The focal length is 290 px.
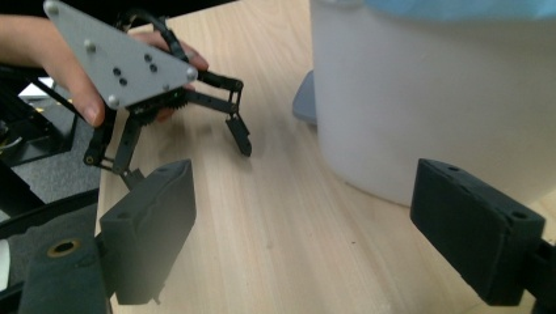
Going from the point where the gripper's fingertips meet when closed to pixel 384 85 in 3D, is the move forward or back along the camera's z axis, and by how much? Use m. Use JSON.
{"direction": "forward", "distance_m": 0.048}

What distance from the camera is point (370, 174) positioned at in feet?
0.741

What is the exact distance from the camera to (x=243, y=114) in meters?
0.321

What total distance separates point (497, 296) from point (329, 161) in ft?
0.621

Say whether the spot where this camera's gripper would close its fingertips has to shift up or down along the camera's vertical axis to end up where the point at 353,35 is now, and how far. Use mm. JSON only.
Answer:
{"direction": "up", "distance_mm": 70}

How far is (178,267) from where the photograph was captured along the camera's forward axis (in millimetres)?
231

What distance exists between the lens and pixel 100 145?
23.4cm

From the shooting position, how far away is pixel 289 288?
21.3 centimetres

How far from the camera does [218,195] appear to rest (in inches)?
10.43

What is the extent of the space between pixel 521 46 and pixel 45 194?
1.485m

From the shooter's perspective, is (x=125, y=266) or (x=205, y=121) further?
(x=205, y=121)

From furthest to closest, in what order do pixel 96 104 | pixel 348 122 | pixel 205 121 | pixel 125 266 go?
pixel 205 121 → pixel 96 104 → pixel 348 122 → pixel 125 266

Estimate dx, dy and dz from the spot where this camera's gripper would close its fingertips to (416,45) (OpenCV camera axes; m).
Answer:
(0.058, -0.060, 0.023)

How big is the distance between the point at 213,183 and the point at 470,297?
222 mm

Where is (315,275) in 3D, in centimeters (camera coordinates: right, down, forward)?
(2.9, 9.1, 21.6)

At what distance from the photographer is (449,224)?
8.2 cm

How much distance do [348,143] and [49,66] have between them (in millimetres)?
259

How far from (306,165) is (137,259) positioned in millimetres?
216

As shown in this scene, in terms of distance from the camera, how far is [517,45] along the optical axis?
121 mm

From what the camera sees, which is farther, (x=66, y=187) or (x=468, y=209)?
(x=66, y=187)

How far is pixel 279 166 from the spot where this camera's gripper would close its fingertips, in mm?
163

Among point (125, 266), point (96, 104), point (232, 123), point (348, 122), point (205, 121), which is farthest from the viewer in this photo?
point (205, 121)

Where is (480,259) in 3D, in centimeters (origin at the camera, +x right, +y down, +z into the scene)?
(5.1, 2.6, 7.1)

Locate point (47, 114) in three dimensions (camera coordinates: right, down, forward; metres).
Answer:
(-1.151, -0.212, 1.417)

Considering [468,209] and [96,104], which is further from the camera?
[96,104]

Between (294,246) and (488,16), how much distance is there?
188 mm

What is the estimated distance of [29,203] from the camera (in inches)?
19.10
